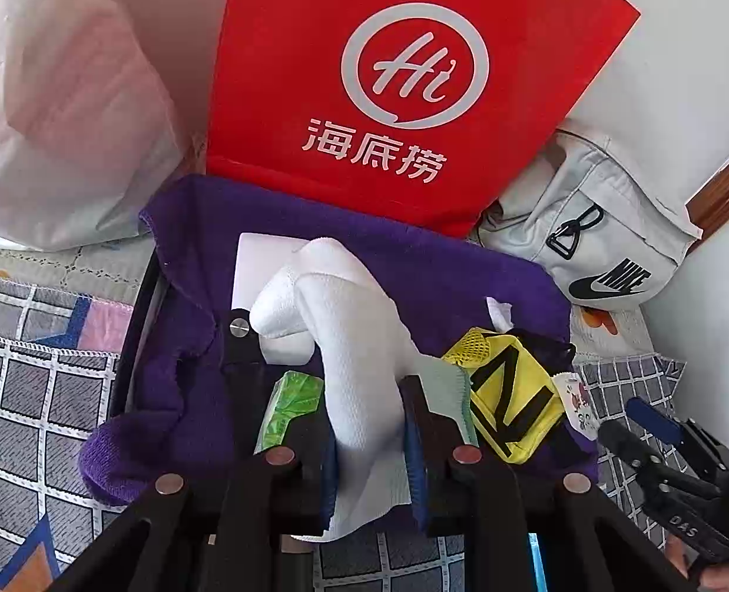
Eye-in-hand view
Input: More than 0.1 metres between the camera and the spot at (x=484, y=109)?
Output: yes
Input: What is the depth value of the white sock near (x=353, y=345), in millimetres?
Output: 93 millimetres
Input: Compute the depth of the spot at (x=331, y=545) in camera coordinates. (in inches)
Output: 6.9 inches
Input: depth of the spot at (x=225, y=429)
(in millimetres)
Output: 187 millimetres
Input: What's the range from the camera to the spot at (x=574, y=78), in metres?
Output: 0.171 metres
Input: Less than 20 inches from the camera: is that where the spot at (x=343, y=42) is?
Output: yes
